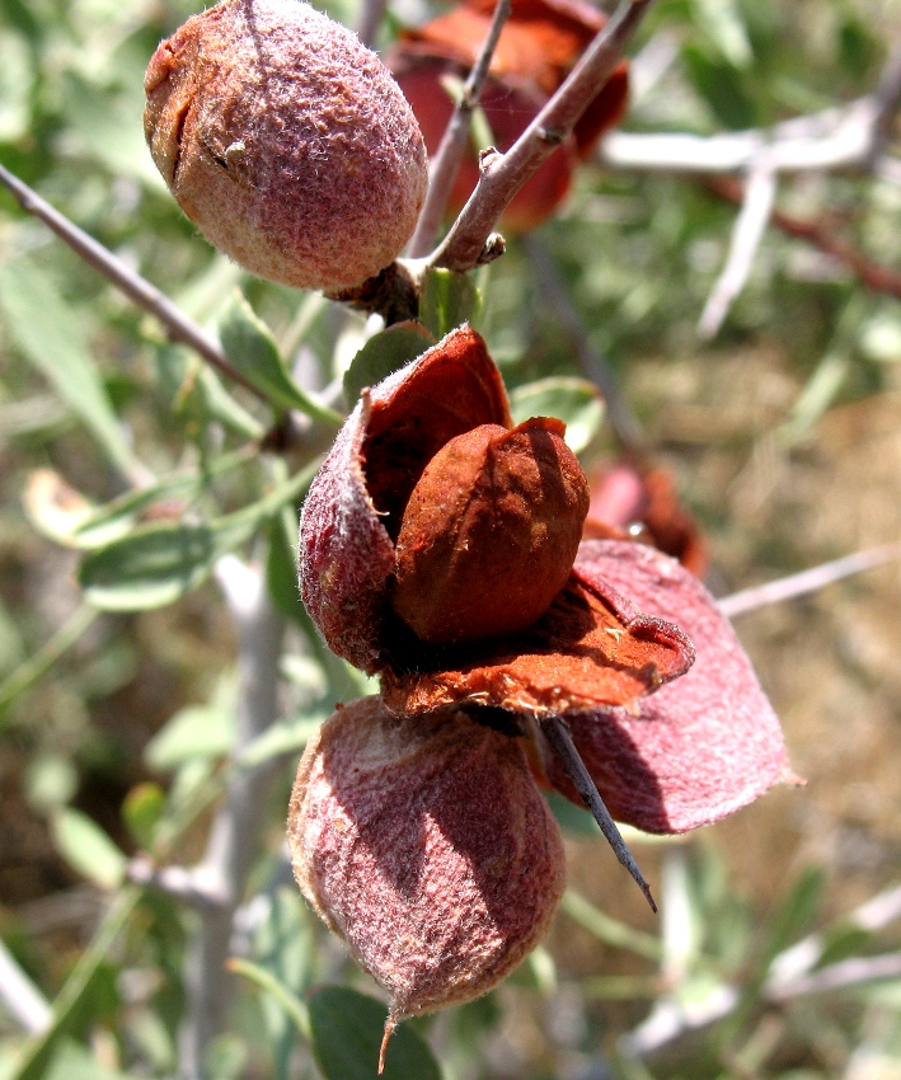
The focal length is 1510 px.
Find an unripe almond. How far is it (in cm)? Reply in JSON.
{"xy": [426, 850], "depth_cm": 6.3}
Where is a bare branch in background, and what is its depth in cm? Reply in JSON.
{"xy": [806, 581], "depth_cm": 10.5}
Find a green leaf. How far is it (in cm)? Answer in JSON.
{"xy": [176, 554], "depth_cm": 8.7}
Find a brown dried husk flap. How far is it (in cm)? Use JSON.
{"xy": [554, 661], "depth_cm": 6.1}
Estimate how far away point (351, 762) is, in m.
0.065
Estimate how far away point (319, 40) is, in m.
0.065
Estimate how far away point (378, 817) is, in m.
0.064
